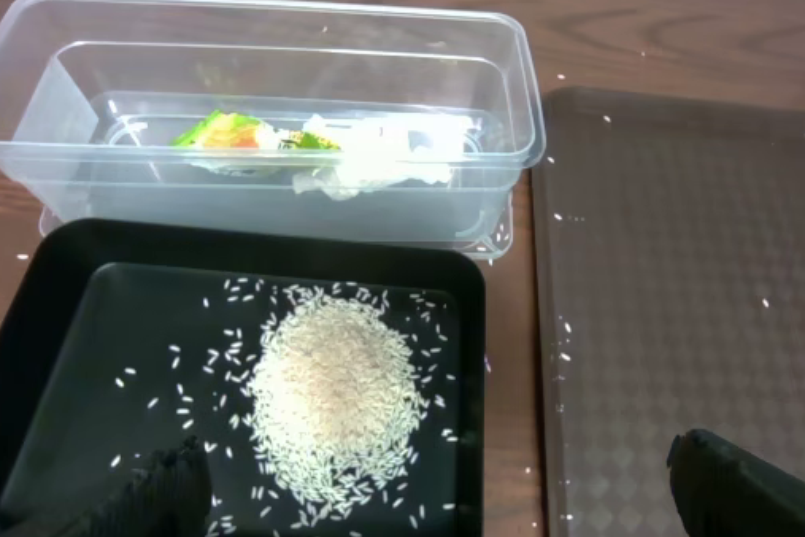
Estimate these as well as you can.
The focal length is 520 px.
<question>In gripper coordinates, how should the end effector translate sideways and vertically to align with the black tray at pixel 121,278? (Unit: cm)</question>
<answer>left 21.2 cm, down 8.0 cm</answer>
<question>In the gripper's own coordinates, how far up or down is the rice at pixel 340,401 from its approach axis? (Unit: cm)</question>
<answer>down 13.4 cm</answer>
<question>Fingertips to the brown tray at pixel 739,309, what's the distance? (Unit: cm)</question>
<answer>36.0 cm</answer>
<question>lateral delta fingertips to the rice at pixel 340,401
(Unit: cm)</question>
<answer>left 5.9 cm</answer>
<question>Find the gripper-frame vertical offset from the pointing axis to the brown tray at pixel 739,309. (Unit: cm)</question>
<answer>down 11.5 cm</answer>
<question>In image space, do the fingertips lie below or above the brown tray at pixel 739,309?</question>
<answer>below</answer>
